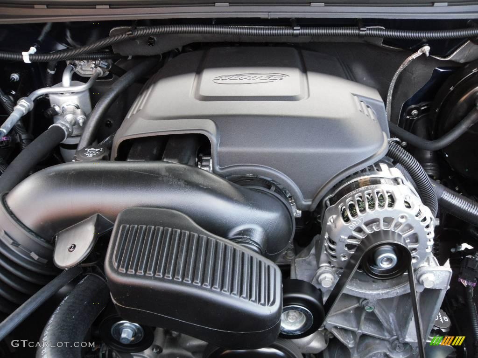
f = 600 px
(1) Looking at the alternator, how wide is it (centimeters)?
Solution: 15.1 centimetres.
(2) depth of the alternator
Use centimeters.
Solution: 83.1 centimetres.
